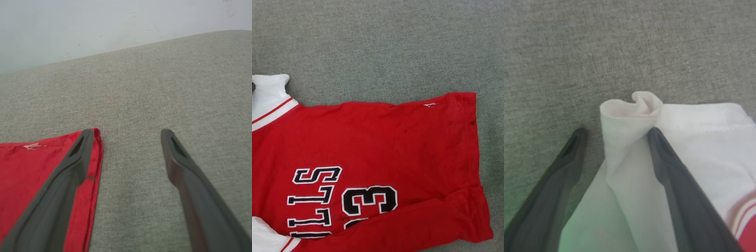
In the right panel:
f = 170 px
Could you estimate how far the spot at (x=565, y=23) is from the camera? Round it. Answer: 8 centimeters.
Give me the depth of the spot at (x=646, y=12). Round it. Answer: 9 centimeters.
What's the length of the vector from the spot at (x=646, y=12) to the spot at (x=631, y=15)? Round it. Answer: 1 centimeter.
